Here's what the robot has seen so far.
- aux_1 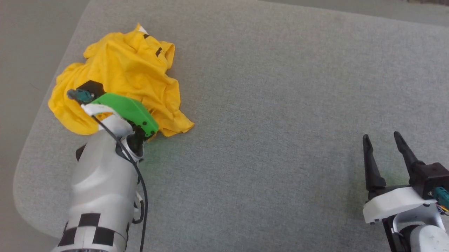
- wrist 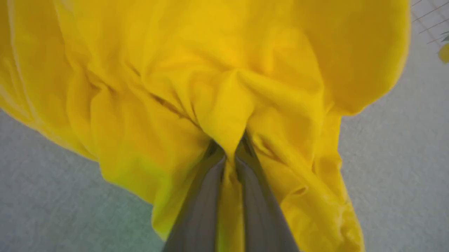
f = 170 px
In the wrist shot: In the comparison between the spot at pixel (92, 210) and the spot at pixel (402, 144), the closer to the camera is the spot at pixel (92, 210).
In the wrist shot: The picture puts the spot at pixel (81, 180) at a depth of 9.6 cm.
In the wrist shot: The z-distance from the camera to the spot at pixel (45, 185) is 9.2 cm.
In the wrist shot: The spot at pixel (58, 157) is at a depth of 9.6 cm.
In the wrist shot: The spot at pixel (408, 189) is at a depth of 13.0 cm.
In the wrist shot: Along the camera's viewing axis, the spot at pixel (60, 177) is 9.4 cm out.
